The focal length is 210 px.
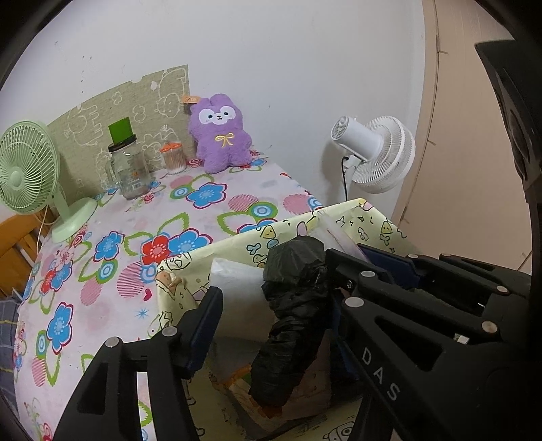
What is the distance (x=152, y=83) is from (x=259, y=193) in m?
0.419

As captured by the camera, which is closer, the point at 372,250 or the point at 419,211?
the point at 372,250

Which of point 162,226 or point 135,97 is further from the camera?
point 135,97

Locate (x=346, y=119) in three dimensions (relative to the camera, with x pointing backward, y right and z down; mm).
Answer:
(-525, 217, -351)

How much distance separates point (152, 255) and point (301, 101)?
0.612m

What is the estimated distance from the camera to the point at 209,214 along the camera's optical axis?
33.8cm

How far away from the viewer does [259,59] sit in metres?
0.429

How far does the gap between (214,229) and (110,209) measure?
1.015ft

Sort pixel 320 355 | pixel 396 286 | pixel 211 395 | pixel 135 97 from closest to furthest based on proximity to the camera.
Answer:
pixel 396 286 < pixel 211 395 < pixel 320 355 < pixel 135 97

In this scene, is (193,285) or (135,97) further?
(135,97)

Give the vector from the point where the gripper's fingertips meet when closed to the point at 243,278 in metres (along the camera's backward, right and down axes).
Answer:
(-0.015, -0.021, -0.006)

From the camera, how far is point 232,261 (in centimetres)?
15.4

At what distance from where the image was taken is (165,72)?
35.2 centimetres

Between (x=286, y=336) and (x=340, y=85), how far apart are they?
2.567ft

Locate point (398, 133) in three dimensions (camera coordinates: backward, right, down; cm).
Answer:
(-49.4, 38.0, -31.4)

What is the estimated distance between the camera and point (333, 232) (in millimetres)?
150

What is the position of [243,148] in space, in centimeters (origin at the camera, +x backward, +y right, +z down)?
(-45.4, -7.1, -20.7)

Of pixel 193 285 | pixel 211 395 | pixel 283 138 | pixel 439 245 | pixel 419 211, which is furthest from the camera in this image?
pixel 419 211

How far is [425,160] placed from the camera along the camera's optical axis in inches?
32.08

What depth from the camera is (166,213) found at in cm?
34.8

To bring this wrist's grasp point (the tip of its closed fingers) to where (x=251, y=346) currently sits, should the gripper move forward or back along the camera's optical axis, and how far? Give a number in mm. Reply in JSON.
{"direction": "forward", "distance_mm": 43}

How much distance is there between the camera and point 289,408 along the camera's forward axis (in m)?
0.115

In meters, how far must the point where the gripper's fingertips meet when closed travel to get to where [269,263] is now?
0.019

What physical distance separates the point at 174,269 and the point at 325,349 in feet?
0.402

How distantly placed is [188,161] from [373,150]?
1.833 ft

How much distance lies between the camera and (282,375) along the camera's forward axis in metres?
0.093

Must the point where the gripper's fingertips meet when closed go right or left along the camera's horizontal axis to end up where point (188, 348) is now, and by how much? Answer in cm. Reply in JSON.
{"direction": "left", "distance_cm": 3.1}
